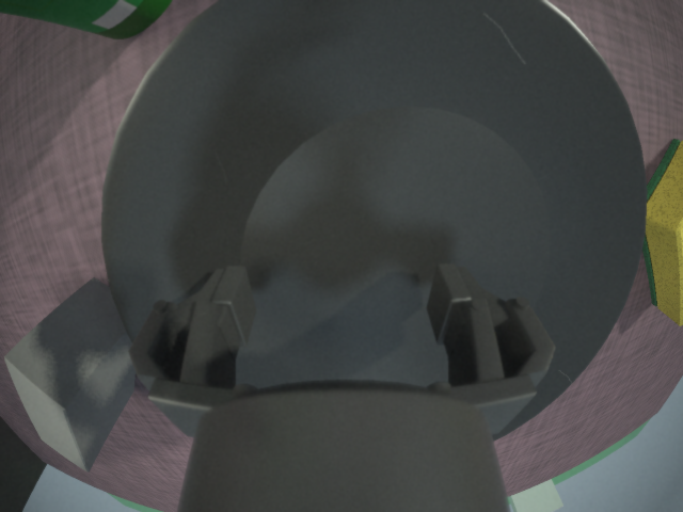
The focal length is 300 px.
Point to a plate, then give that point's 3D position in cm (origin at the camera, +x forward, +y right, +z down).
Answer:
[378, 181], at (9.6, 1.2, -2.5)

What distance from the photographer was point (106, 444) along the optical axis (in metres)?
0.183

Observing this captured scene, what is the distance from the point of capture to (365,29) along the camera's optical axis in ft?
0.222

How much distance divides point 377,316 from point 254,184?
69 millimetres

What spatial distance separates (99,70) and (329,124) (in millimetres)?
101

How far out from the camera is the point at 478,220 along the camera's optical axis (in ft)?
0.334

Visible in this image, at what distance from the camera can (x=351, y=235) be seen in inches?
4.05

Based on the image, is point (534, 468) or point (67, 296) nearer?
point (67, 296)

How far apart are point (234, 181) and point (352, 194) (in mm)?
40

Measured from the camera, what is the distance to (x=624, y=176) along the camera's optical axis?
3.08 inches

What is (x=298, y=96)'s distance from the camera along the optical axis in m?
0.080

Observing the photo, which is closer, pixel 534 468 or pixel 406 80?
pixel 406 80

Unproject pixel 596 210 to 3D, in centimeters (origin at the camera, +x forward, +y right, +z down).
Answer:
(9.2, 10.7, -1.9)

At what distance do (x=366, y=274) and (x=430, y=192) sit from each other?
3.8 centimetres

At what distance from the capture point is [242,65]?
0.226 ft

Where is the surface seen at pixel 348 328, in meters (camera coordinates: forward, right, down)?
(0.119, 0.003, 0.029)

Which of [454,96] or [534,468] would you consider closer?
[454,96]

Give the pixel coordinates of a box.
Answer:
(75,373)

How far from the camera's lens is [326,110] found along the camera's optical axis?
8.5cm
